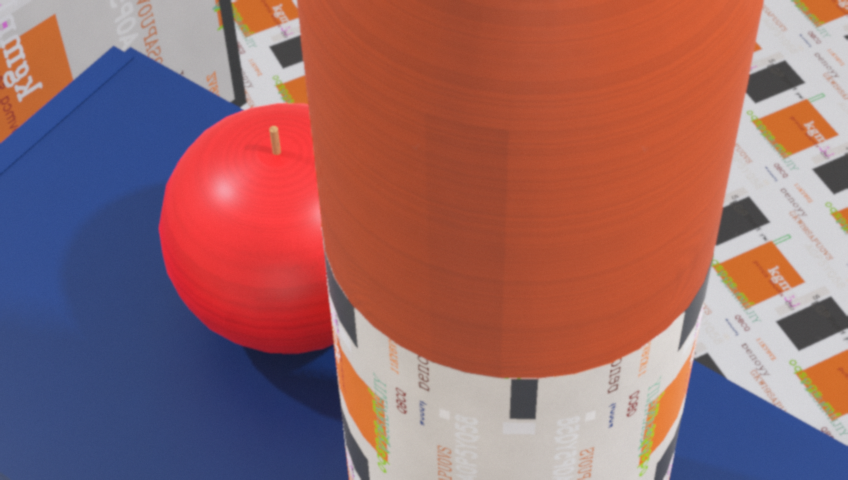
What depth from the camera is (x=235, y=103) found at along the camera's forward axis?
0.99 meters

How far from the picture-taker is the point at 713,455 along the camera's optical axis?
50.5cm

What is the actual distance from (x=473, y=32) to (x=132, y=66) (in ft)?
1.18

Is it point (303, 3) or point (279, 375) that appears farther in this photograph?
point (279, 375)

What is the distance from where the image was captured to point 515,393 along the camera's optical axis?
1.128ft

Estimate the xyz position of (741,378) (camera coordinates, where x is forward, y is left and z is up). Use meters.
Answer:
(1.987, -0.385, -0.168)

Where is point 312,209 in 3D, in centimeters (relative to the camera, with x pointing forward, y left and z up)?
(48.0, 3.3, 0.9)

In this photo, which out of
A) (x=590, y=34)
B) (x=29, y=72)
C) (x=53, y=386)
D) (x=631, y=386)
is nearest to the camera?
(x=590, y=34)

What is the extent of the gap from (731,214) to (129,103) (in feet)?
5.33

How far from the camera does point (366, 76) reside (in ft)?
0.94

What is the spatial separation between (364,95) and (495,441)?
10.3 centimetres

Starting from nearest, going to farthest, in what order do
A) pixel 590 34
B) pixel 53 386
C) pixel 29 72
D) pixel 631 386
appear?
pixel 590 34, pixel 631 386, pixel 53 386, pixel 29 72

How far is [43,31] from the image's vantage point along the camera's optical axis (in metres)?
0.83

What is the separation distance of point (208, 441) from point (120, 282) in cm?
7.1

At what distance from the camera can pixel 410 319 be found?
33.5 cm

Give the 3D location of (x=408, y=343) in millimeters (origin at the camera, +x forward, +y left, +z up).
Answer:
(342, 3, -22)

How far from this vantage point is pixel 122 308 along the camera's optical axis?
54.3 centimetres

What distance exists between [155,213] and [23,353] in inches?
2.71

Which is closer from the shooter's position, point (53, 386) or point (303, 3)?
point (303, 3)

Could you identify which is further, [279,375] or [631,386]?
[279,375]

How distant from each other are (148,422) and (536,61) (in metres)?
0.28

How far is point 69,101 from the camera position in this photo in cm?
60.0

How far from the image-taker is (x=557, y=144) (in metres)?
0.28
